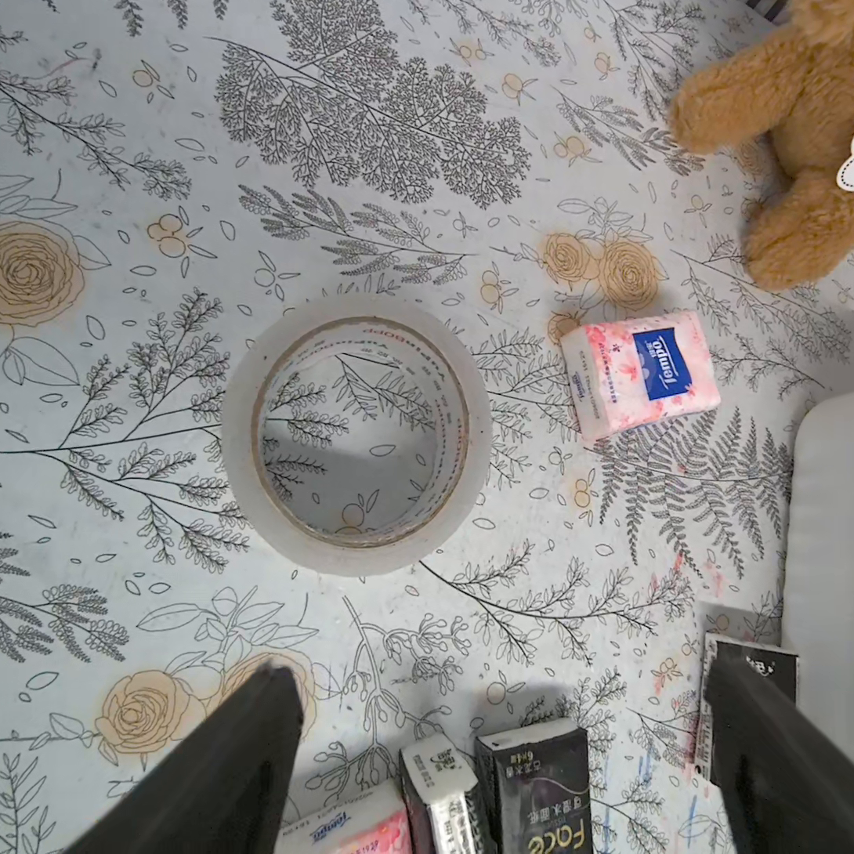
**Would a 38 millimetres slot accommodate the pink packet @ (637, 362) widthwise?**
no

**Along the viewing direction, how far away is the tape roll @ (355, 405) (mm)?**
239 millimetres

